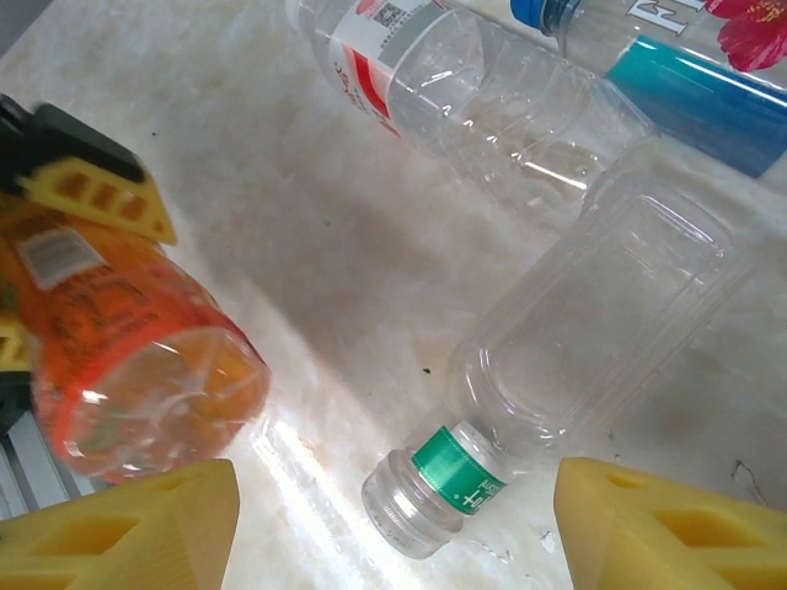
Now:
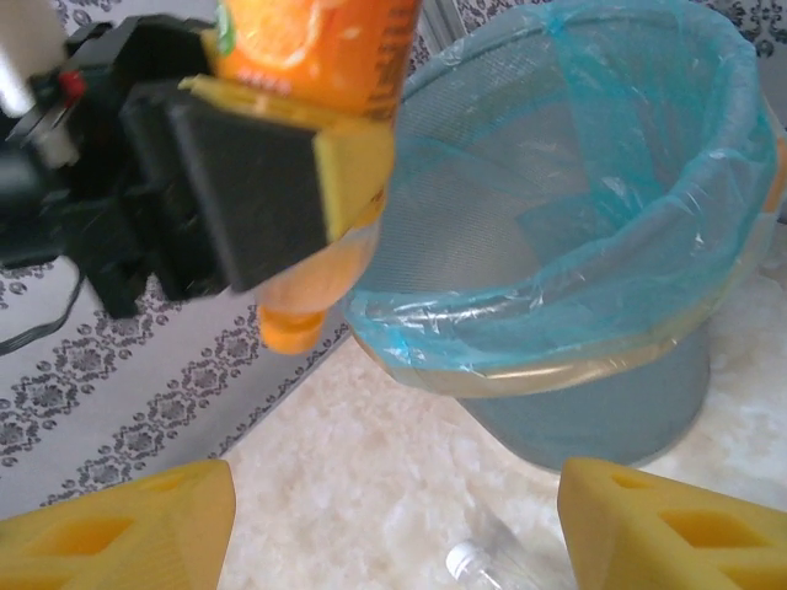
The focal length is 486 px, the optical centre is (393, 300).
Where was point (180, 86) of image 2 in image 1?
out of view
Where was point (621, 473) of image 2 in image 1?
on the gripper
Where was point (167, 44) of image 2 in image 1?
moved
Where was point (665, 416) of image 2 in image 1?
out of view
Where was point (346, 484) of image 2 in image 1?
[170, 22]
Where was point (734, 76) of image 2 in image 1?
out of view
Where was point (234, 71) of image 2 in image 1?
out of view
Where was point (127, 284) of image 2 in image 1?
moved
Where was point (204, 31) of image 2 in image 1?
out of view
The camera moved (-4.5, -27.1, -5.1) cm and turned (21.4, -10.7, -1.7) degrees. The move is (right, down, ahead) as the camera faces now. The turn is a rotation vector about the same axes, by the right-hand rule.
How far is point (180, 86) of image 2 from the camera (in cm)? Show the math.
In image 1: out of view, so can't triangulate
Estimated depth ≈ 12.9 cm
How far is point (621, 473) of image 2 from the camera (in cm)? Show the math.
In image 1: it moves with the camera, so can't triangulate
Estimated depth ≈ 8.2 cm
